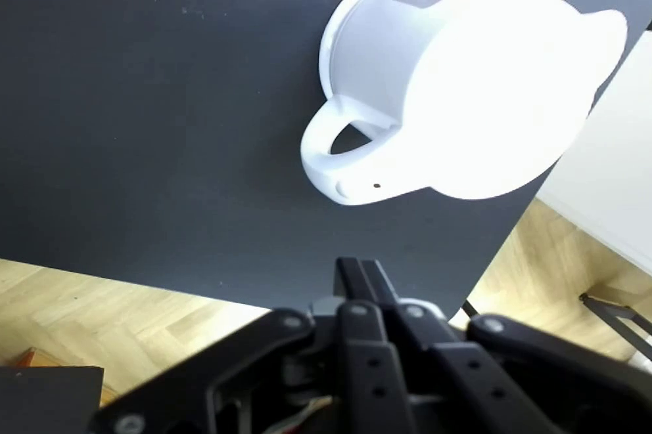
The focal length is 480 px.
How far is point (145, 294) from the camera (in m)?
1.426
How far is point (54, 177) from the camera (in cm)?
44.1
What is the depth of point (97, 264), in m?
0.495
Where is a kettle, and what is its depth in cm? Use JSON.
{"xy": [497, 98], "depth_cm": 29.0}
